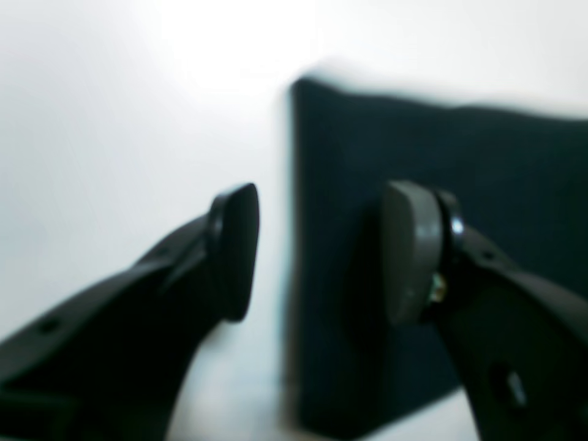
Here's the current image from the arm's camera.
the point at (236,95) depth from viewpoint: 15.0 cm
the point at (220,27) depth (from camera): 14.6 cm
3D dist the point at (236,95) to the point at (420,42): 10.1 cm
